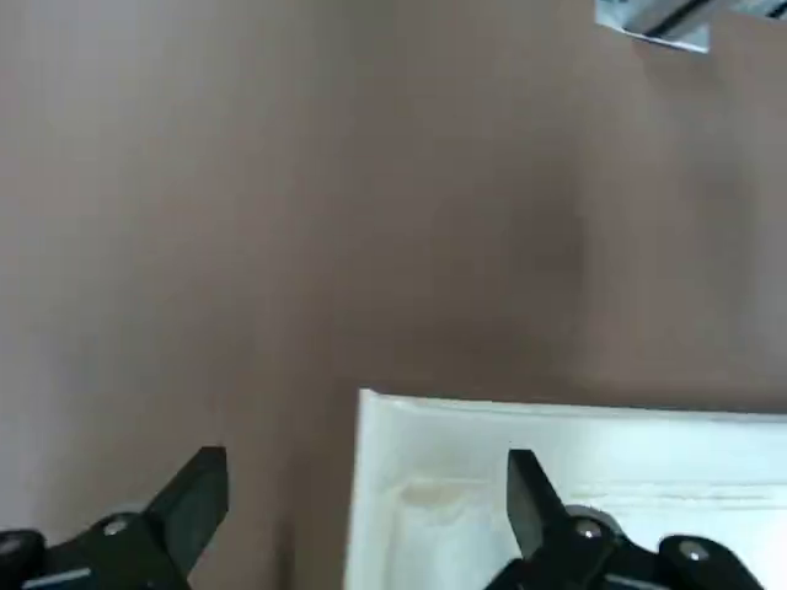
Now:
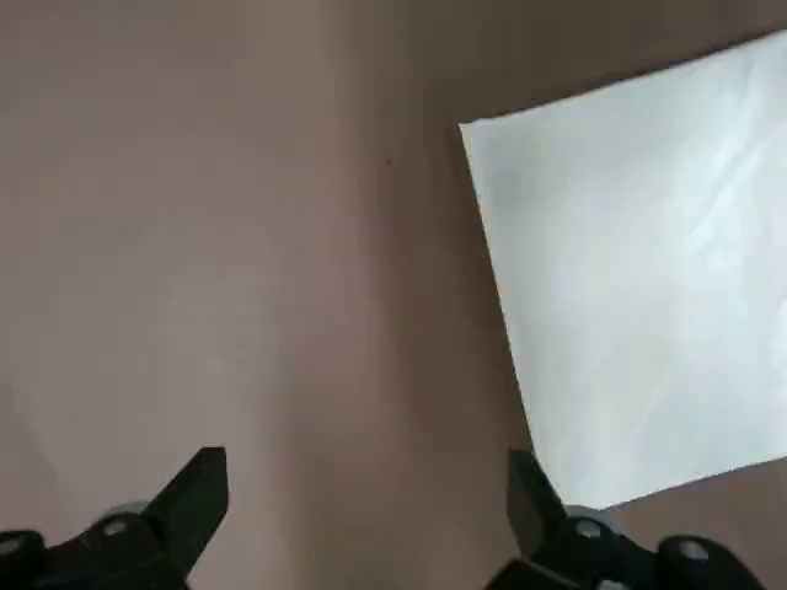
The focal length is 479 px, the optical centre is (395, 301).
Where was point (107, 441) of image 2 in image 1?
out of view
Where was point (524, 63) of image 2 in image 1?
[492, 353]
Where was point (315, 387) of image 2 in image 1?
out of view
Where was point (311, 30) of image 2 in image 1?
[55, 197]
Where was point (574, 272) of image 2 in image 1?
out of view
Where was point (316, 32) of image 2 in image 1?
[66, 204]
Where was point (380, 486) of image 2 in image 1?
out of view
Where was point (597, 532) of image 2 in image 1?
on the gripper
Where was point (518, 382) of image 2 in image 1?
out of view
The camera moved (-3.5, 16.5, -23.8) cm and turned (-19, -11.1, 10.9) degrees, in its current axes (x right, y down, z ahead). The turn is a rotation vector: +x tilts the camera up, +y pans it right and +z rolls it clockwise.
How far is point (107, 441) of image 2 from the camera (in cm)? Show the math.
Match in image 1: out of view, so can't triangulate
Depth: about 50.2 cm
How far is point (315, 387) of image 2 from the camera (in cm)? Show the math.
Match in image 1: out of view, so can't triangulate
Depth: about 50.8 cm
